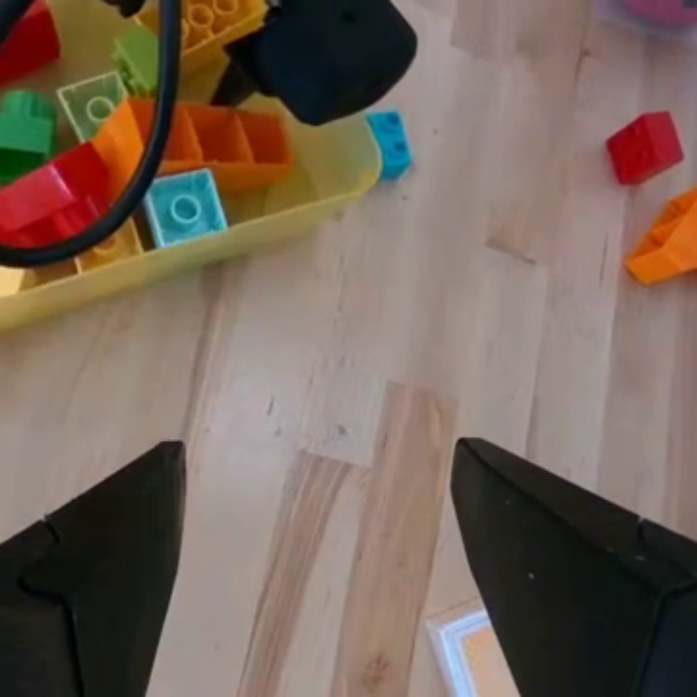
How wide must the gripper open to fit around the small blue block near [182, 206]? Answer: 3.5 centimetres.
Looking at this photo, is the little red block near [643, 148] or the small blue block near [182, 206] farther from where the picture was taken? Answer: The little red block.
